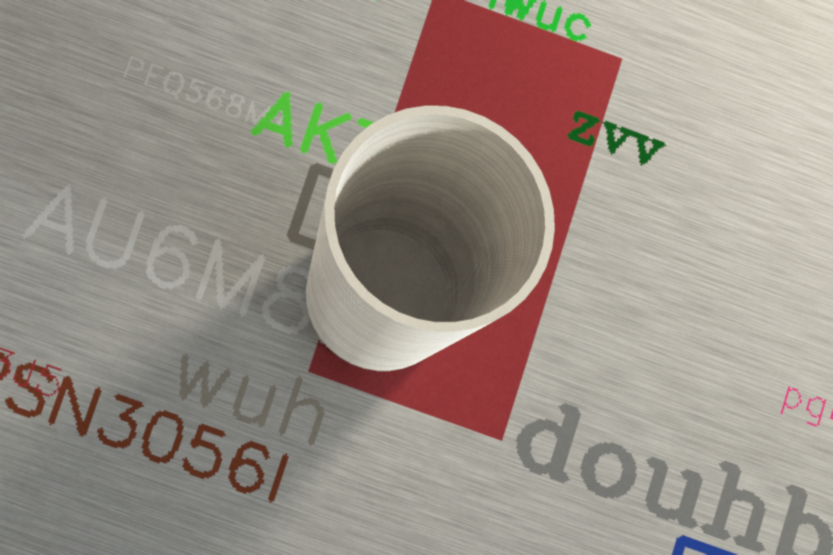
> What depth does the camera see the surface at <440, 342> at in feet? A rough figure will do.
4 feet
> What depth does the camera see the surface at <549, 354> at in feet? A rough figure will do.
4 feet
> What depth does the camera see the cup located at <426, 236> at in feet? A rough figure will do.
4 feet
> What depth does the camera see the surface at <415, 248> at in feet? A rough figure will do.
4 feet
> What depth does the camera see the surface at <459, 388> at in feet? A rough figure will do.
4 feet
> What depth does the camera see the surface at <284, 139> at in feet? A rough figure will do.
4 feet
